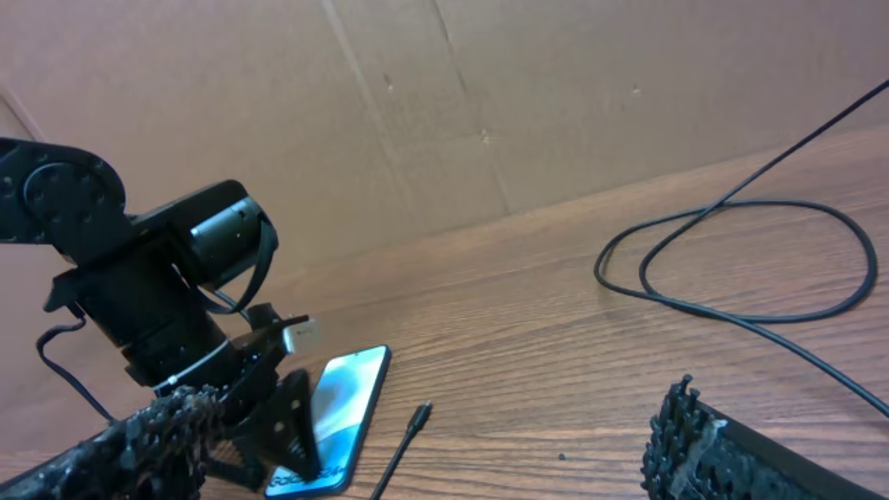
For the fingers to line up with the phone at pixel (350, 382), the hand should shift 3.5 inches to the left.
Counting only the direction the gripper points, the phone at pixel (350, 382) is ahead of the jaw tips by 10.5 inches.
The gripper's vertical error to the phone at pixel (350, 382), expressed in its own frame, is 8.9 inches down.
